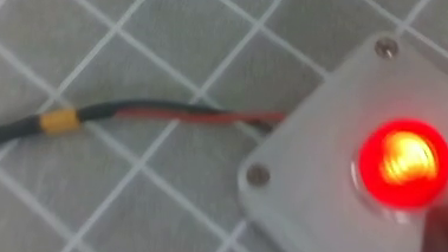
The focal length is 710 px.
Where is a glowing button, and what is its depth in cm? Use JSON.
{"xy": [402, 165], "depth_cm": 20.9}
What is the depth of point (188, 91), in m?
0.308
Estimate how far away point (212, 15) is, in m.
0.318
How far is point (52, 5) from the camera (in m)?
0.326
